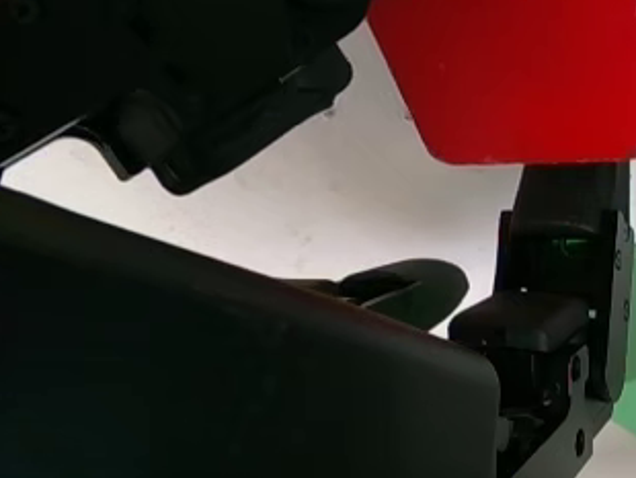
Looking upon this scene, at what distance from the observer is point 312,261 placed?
318 mm

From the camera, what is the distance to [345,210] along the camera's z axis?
28.2 cm

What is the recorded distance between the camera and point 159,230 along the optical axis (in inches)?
13.24

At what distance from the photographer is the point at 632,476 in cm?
39.2

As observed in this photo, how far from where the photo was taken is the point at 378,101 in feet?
0.755

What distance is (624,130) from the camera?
0.425 ft
